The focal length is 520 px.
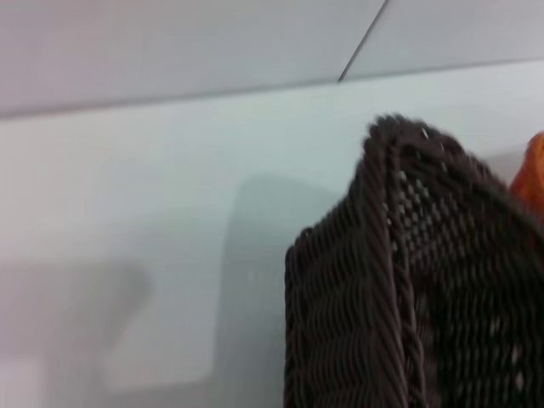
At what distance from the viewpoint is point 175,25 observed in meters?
0.367

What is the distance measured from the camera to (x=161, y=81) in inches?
16.09

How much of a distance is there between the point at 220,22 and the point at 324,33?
0.097m

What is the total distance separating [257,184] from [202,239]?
0.225ft

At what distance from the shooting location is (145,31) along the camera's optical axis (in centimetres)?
36.3

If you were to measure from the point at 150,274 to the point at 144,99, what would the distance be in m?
0.150

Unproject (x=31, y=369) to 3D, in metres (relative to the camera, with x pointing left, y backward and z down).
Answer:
(0.136, -0.304, 0.095)

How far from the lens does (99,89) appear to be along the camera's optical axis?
395 millimetres

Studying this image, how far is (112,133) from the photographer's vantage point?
1.300 ft

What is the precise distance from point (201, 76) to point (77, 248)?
0.169 metres

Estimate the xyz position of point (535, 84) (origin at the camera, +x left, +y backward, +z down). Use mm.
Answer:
(-300, -585, -136)

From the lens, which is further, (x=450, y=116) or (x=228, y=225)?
(x=450, y=116)

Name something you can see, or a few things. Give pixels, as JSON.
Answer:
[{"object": "brown basket", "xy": [399, 281]}, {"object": "orange basket", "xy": [532, 173]}]

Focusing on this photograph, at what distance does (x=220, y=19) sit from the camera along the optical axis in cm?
37.6

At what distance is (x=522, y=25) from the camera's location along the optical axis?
1.738 feet

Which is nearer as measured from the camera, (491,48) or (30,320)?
(30,320)

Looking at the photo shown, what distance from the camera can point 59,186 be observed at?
0.363 m
